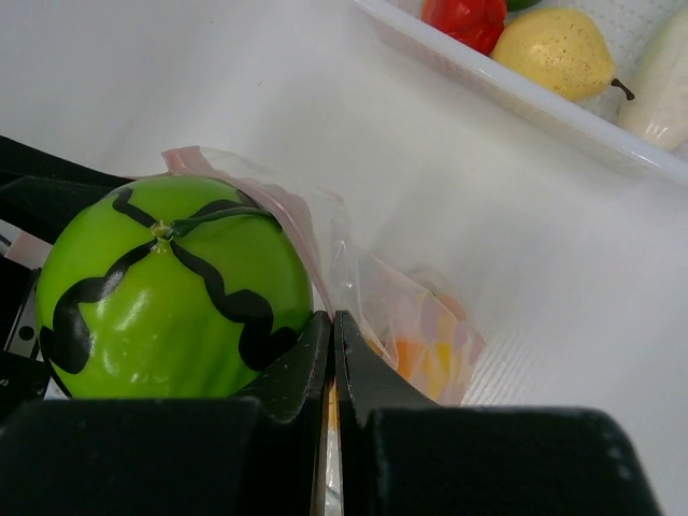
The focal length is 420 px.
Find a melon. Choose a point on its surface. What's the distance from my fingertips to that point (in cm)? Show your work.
Where the fingertips would meet: pixel (333, 318), depth ≈ 14.9 cm
Melon: pixel (172, 290), depth ≈ 10.4 cm
Forward = object depth - fingertip depth = 10.4 - 14.9 = -4.5 cm
Right of the fingertips ≈ -3.9 cm
Down from the fingertips ≈ -1.3 cm
Straight-line distance = √(forward² + right² + down²) = √((-4.5)² + (-3.9)² + (-1.3)²) = 6.1 cm
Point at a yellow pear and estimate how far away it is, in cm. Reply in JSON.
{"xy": [559, 48], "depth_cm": 30.0}
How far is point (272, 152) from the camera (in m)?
0.403
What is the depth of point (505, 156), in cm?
37.7
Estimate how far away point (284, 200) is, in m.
0.149
